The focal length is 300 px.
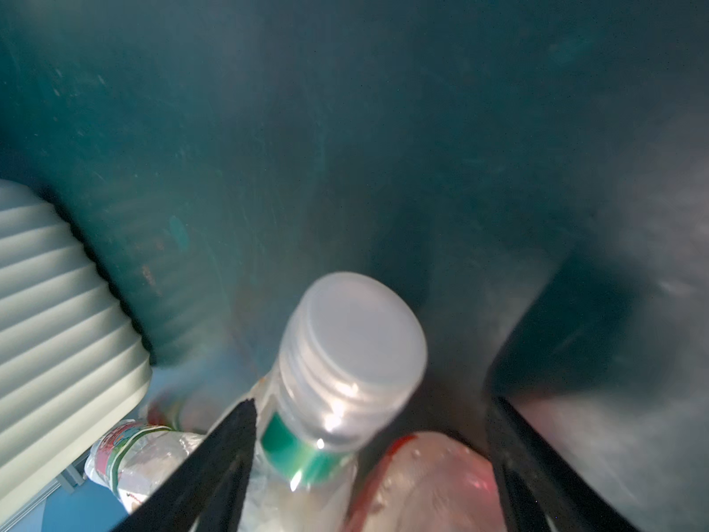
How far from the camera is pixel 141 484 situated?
0.823 ft

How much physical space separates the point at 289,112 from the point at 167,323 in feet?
0.634

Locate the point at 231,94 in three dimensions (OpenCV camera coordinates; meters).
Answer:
(-0.041, -0.054, 0.098)

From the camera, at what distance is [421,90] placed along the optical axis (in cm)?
6.7

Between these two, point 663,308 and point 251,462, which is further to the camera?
point 251,462

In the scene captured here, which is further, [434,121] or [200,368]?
[200,368]

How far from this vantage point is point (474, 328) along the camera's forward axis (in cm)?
9.0

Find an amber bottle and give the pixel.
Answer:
(426,479)

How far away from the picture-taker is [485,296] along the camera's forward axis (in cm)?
8.3

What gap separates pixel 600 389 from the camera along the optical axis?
7.8 cm

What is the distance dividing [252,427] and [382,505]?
48 mm

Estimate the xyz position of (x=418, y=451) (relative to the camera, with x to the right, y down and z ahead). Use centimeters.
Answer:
(2.4, 6.3, 11.2)

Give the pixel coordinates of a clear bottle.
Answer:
(357,340)

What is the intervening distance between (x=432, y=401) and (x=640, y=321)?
0.069 meters

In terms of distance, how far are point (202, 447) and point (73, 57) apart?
0.563 feet

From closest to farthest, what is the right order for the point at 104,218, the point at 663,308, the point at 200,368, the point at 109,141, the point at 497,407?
the point at 663,308, the point at 497,407, the point at 109,141, the point at 104,218, the point at 200,368

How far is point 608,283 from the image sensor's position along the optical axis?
6.5 cm

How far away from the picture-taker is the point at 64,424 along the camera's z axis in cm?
21.5

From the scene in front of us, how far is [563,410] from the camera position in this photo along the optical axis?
0.087 metres
